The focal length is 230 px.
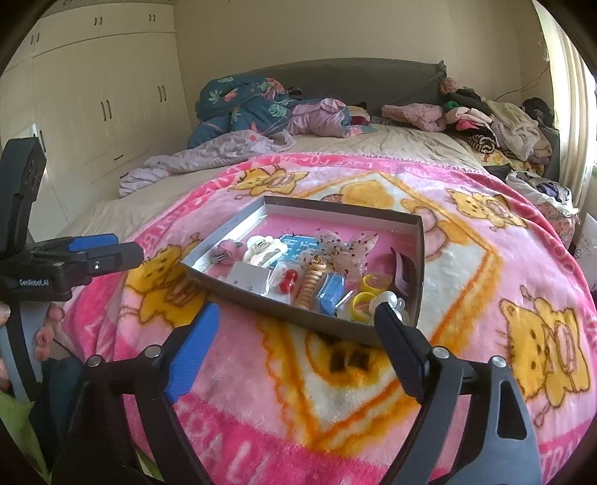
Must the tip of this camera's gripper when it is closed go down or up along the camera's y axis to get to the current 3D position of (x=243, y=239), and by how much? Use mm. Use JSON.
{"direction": "up", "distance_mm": 48}

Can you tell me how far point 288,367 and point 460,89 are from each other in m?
2.153

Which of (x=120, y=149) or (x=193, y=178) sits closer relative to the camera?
(x=193, y=178)

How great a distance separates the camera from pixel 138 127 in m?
1.765

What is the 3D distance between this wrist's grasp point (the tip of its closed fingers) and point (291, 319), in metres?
0.116

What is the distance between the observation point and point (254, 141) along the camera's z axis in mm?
964

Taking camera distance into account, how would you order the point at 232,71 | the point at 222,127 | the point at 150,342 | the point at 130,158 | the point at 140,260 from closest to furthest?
1. the point at 140,260
2. the point at 150,342
3. the point at 222,127
4. the point at 130,158
5. the point at 232,71

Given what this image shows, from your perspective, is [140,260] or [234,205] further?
[234,205]

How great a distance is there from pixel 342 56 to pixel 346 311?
2.302 m

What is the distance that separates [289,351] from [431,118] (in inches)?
67.29

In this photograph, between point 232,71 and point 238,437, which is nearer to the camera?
point 238,437

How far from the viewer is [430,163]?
2.168 ft

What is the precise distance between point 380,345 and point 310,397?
85mm

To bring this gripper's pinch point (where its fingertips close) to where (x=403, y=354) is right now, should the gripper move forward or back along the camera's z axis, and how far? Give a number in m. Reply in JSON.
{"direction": "back", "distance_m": 0.056}

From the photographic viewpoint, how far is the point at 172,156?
1029 millimetres

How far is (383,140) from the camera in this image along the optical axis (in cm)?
102.5

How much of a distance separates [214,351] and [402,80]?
2159mm

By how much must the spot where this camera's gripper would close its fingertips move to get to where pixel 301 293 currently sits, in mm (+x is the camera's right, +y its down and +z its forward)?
(4, 18, 125)

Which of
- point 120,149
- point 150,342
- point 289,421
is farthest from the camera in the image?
point 120,149

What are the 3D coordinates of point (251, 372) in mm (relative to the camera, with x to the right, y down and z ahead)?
(-46, 129, 206)

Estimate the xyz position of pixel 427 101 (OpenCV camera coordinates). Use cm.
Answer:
(108.7, -119.8, 139.9)

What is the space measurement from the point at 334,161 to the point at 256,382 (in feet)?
2.231

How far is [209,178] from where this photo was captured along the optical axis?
0.809 meters

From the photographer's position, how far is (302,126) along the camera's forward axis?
4.091 ft

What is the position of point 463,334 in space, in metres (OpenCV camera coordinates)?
(0.186, 0.099, 0.191)

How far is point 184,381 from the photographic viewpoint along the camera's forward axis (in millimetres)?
64

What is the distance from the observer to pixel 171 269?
0.340 m
